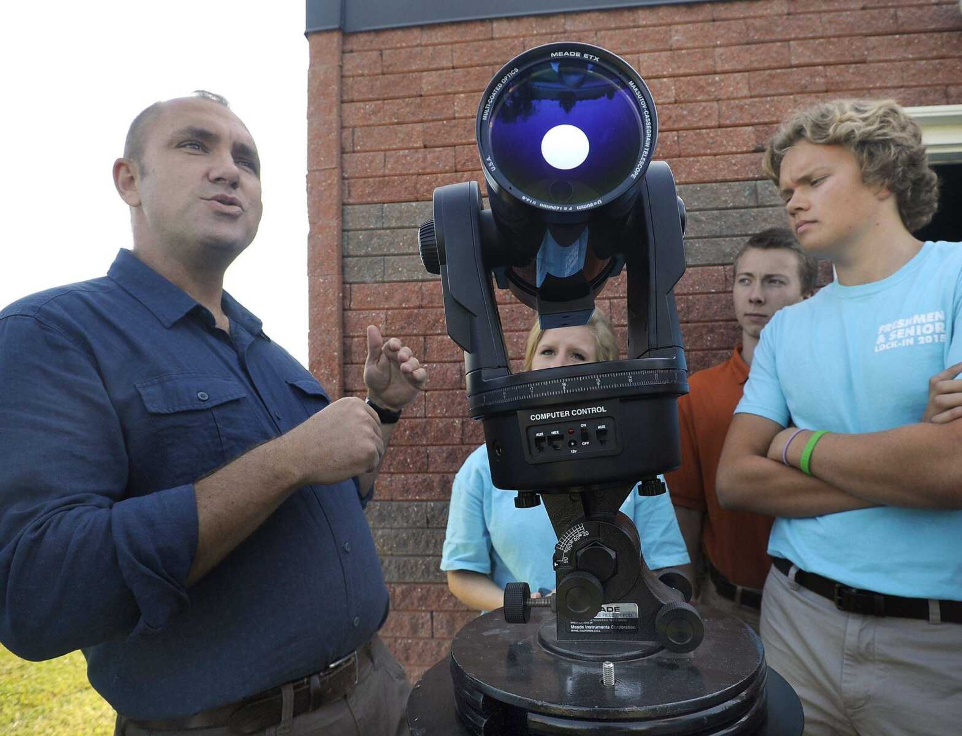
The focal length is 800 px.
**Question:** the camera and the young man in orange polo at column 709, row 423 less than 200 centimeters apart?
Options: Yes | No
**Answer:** Yes

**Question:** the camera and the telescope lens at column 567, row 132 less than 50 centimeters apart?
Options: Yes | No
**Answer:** No

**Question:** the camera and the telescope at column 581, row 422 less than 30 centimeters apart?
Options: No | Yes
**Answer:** No

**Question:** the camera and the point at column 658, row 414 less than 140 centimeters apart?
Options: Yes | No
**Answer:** Yes

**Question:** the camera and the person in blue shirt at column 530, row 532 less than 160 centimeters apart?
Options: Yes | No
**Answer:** Yes

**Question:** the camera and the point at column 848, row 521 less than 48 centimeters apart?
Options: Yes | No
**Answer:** No

